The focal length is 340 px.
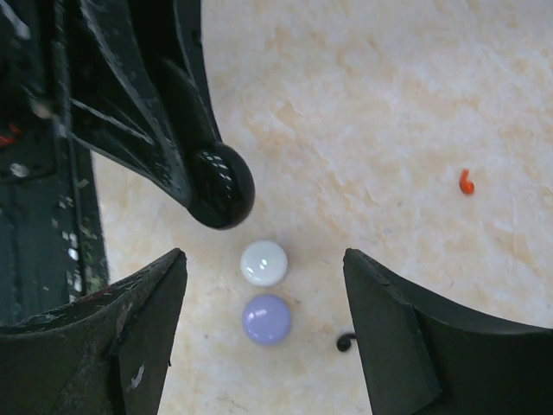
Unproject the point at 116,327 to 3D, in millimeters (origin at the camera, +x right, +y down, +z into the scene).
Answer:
(-38, 28, 81)

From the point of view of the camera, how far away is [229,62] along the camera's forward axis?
44.9 cm

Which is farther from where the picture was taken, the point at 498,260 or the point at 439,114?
the point at 439,114

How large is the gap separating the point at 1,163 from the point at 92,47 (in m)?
0.312

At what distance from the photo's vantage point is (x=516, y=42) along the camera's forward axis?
488 millimetres

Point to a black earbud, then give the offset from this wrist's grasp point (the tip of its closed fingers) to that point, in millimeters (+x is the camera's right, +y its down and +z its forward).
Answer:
[345, 343], offset (75, 117, 199)

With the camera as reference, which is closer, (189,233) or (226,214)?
(226,214)

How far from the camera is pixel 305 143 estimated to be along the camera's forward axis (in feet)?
1.374

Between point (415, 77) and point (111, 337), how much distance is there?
49.2 centimetres

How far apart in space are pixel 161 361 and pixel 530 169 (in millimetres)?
491

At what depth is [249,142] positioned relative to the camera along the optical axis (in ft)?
1.363

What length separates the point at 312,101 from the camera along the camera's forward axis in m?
0.438

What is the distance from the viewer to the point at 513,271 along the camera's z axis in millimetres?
386

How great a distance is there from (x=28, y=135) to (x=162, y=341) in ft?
1.294

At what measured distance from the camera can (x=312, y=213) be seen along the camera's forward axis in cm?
39.3

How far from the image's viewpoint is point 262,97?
435mm

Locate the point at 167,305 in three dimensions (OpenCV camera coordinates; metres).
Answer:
(-0.039, 0.034, 0.120)

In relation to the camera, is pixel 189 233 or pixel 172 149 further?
pixel 189 233
